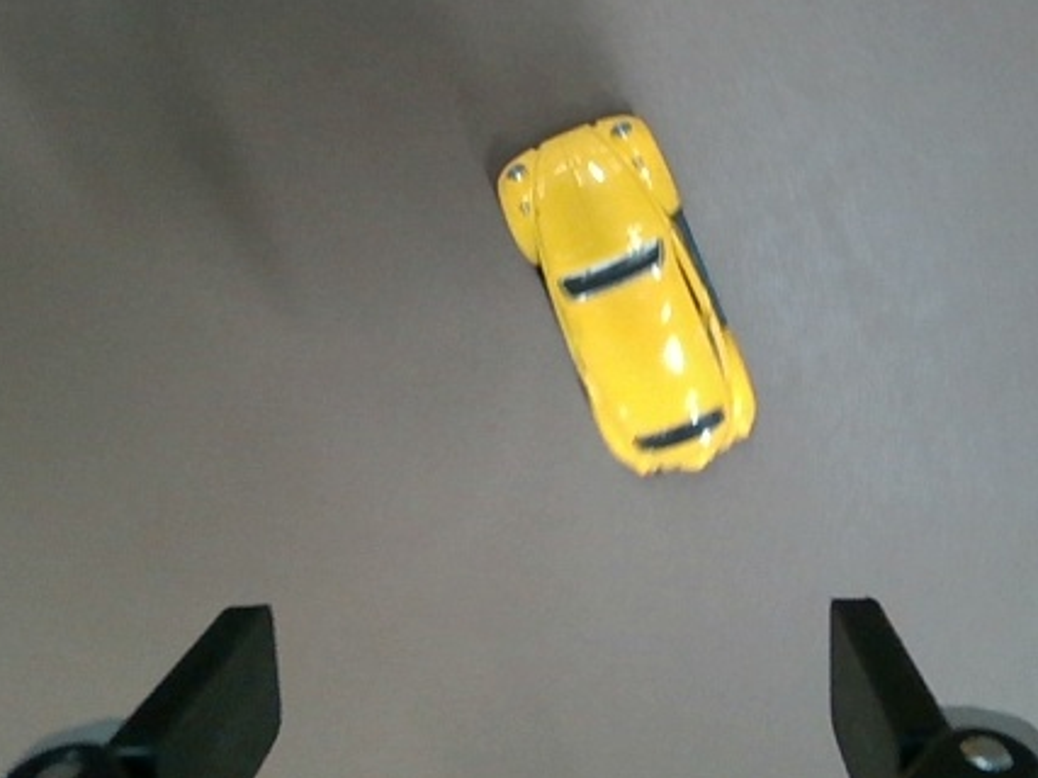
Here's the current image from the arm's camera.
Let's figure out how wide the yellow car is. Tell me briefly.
Around 41 millimeters, I'd say.

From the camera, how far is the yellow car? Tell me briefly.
Approximately 244 millimeters.

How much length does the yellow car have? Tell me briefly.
100 millimeters end to end.

